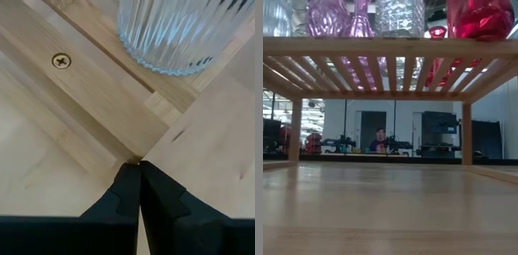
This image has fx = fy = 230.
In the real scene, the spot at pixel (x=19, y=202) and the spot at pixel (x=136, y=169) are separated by 19.4 centimetres, point to point.
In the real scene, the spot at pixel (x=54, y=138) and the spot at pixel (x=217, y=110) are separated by 21.4 centimetres, point to point.
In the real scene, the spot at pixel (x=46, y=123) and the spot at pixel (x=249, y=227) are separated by 25.8 centimetres, point to point.
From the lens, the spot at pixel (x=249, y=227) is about 3.5 centimetres away.
